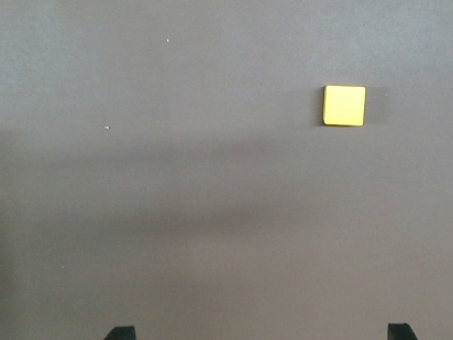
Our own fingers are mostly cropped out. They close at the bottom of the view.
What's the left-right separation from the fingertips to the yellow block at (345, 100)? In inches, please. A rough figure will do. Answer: 3 in to the right.
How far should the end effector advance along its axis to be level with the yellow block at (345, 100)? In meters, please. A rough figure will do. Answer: Close to 0.41 m.
